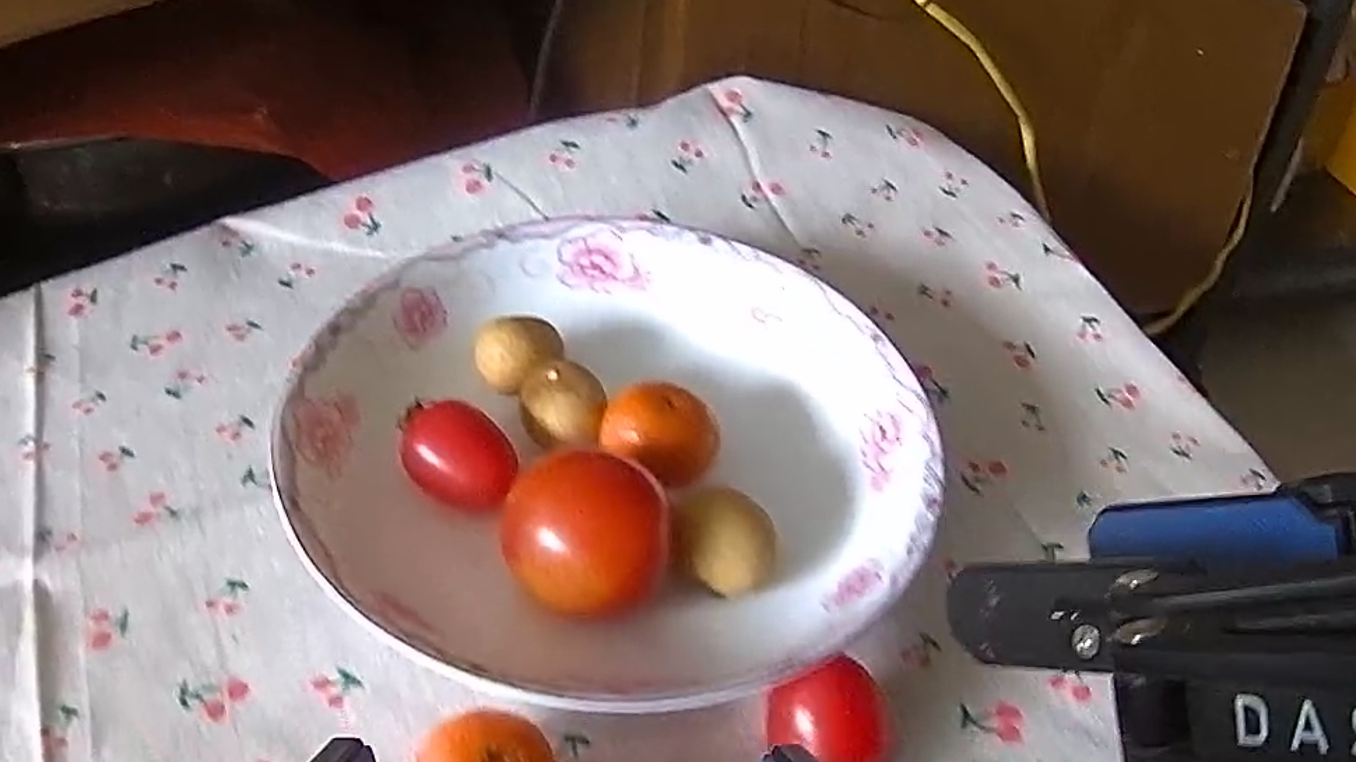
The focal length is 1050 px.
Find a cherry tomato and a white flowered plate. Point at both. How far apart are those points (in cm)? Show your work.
Cherry tomato: at (456, 452), depth ≈ 28.2 cm
White flowered plate: at (886, 435), depth ≈ 29.5 cm
Difference across the image ≈ 12.3 cm
Depth difference = 29.5 - 28.2 = 1.3 cm
Straight-line distance = √(difference across the image² + depth difference²) = √(12.3² + 1.3²) = 12.4 cm
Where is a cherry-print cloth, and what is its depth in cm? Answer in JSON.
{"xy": [20, 533], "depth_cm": 29.2}
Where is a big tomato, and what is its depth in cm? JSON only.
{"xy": [586, 533], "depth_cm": 24.9}
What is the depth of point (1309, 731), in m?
0.09
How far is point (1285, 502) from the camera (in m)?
0.16
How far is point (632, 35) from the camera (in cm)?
43.8
